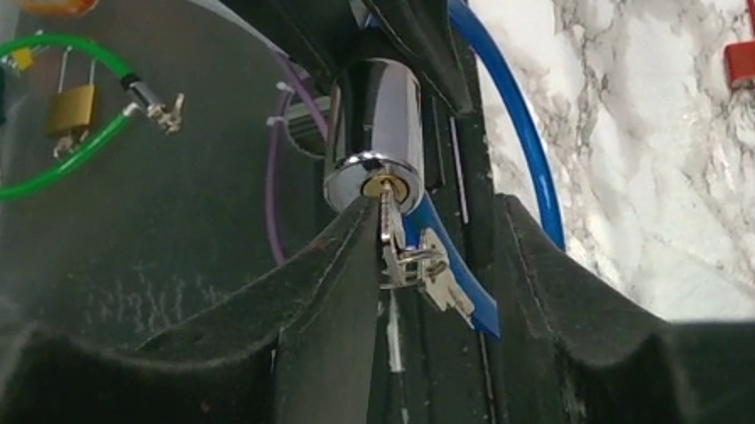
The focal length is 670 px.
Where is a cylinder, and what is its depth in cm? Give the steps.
Pixel: (375, 137)
Edge pixels: (330, 132), (421, 137)
Apparent size = sqrt((421 - 330)^2 + (137 - 132)^2) = 91 px
Physical size ≈ 2.3 cm
Distance = focal length * physical size / apparent size = 670 * 2.3 / 91 = 16.9 cm
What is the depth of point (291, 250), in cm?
55.4
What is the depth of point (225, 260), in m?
0.569
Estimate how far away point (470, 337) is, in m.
0.487
